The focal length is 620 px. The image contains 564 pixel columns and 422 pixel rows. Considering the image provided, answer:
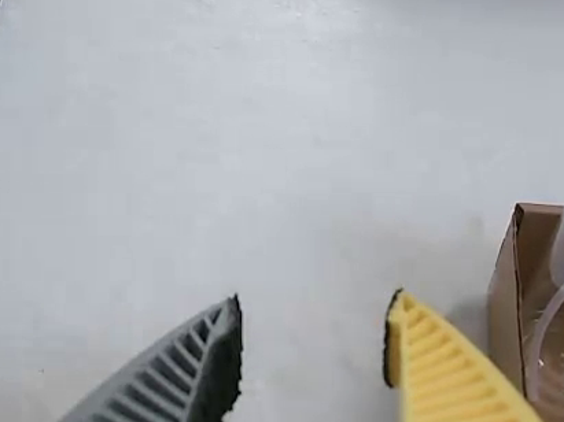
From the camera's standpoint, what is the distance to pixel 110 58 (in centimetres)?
40.5

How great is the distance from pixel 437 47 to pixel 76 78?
0.764ft

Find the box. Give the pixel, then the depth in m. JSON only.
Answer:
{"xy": [508, 291], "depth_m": 0.219}

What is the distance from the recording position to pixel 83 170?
0.333m

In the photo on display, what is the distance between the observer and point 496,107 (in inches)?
14.14

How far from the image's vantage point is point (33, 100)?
375 mm

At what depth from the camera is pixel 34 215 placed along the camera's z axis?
1.022ft

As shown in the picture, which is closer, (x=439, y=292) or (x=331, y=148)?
(x=439, y=292)

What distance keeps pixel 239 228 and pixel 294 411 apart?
9.7cm

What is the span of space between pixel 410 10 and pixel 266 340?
0.280 meters

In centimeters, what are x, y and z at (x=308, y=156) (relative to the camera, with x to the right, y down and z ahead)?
(1.4, -3.0, 33.6)

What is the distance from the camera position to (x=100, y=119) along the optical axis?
0.361 metres

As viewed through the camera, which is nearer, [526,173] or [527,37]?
[526,173]

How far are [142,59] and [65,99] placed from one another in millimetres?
58

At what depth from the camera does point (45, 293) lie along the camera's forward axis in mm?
279

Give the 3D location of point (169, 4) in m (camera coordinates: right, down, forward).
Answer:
(-0.082, -0.150, 0.448)

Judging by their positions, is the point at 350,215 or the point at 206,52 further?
the point at 206,52

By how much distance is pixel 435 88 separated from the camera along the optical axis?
373 millimetres
